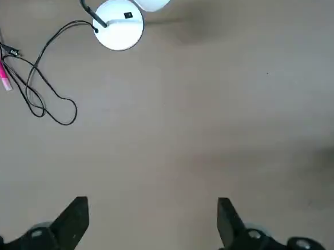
Give the depth of the lamp located at (119, 24) relative to the camera. Answer in centimeters. No need to be exact.
I'd estimate 60 centimetres.
How far does the camera sit from the point at (112, 106)? Answer in centimeters. No need to be exact.
It's about 64 centimetres away.
Say the depth of the point at (311, 71). Answer in centimeters. No need to be exact.
62 centimetres or so.
What's the distance to the point at (118, 140) from the camera position? Answer in centimeters. No need to be exact.
That's 64 centimetres.
Please compute the straight-line distance between the lamp located at (119, 24) and the point at (311, 71). Answer in centimeters. No need to be exact.
Approximately 55 centimetres.
Looking at this photo, what's the depth of the point at (270, 109)? Answer in centimeters. No need to be exact.
About 63 centimetres from the camera.
What depth does the camera see the point at (205, 23) at? Answer in centimeters. No need to be exact.
Its depth is about 62 centimetres.
depth from camera for the point at (44, 47)
Answer in centimeters. No need to be exact.
The depth is 63 centimetres.
